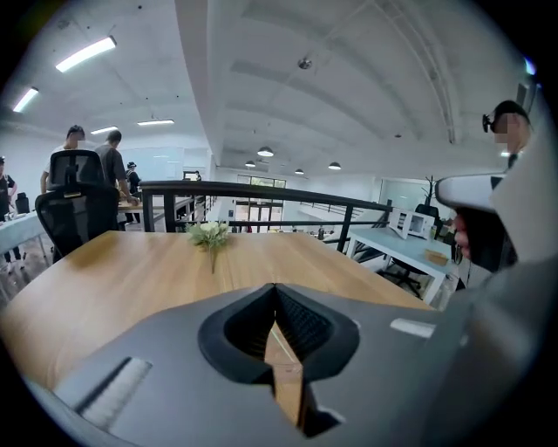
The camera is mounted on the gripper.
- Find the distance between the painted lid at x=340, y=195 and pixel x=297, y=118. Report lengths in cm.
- not visible
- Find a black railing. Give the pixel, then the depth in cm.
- x=261, y=189, 80 cm
